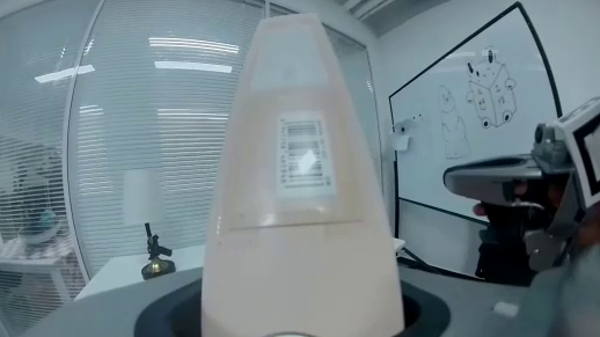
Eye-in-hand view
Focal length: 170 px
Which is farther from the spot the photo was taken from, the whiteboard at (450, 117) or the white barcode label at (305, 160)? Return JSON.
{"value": "whiteboard"}
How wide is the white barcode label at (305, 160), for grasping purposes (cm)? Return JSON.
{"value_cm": 2.8}
